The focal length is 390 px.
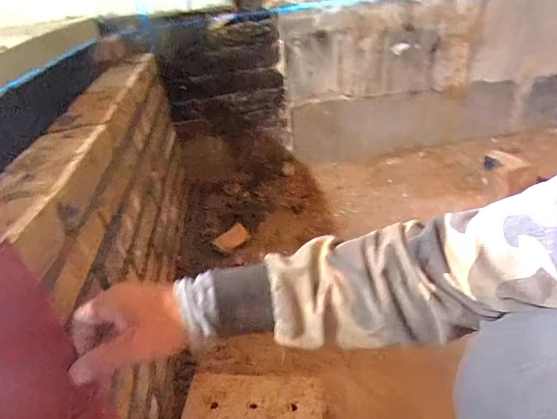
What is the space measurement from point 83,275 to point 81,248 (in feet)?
0.118

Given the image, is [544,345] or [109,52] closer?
[544,345]

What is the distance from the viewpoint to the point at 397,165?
155.9 cm

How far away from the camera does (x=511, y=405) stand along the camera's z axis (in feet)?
0.789

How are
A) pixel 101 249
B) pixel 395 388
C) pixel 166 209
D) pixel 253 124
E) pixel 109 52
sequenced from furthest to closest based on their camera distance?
pixel 253 124 > pixel 109 52 > pixel 166 209 > pixel 395 388 > pixel 101 249

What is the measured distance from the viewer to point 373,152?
1.587 m

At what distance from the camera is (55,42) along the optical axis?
99.8cm

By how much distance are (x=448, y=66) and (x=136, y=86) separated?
3.796 feet

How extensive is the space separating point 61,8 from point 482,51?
1.574 metres

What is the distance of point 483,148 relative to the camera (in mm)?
1698

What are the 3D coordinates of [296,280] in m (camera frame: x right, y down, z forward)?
(0.016, 0.066, 0.362)

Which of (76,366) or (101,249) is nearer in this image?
(76,366)

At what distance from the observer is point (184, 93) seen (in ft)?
4.443

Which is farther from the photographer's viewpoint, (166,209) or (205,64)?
(205,64)

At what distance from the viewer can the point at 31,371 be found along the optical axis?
602mm

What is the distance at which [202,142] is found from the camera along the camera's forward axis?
4.922 feet

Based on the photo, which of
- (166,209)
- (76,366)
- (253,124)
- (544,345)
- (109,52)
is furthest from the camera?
(253,124)

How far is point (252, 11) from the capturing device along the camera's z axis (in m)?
1.239

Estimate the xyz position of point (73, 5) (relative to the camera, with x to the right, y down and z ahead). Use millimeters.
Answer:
(-740, -736, 1381)

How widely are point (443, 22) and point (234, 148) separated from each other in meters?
0.881

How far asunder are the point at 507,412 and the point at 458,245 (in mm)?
127

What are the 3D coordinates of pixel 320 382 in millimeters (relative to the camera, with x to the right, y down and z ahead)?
(73, 299, 678)

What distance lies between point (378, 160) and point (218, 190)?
66.8cm
